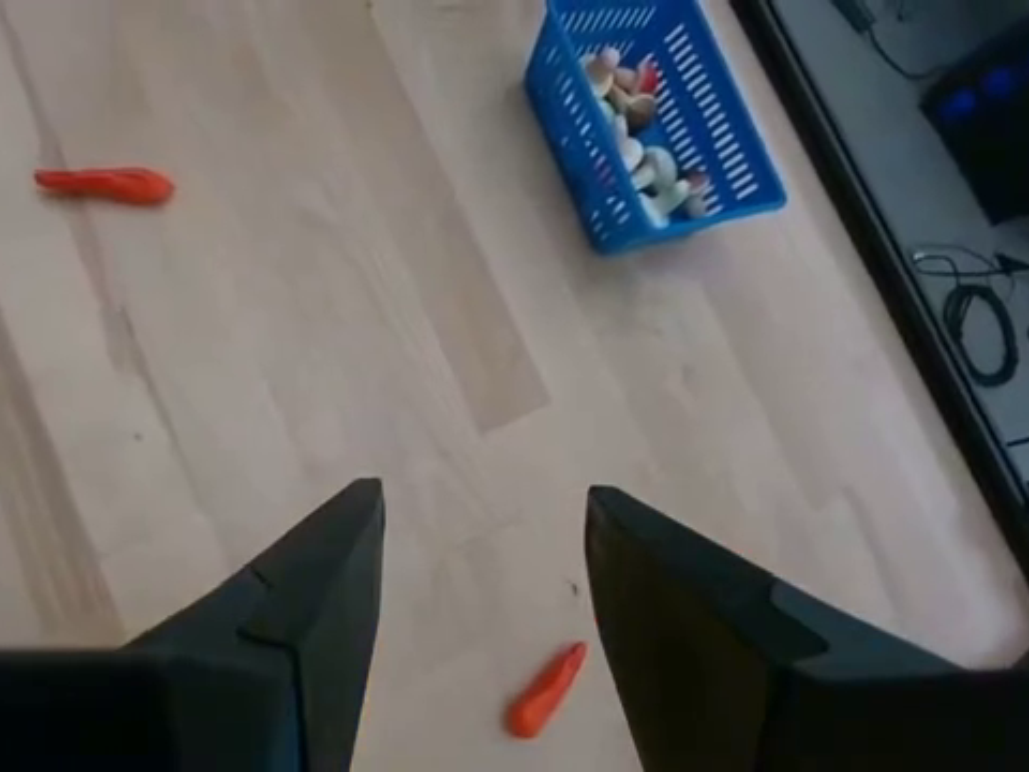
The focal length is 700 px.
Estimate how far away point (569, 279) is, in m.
0.41
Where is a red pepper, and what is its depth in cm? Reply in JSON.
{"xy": [133, 185], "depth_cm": 32.1}
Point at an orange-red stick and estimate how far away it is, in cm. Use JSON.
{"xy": [534, 706], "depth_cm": 32.4}
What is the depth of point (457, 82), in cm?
41.4
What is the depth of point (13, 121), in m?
0.32
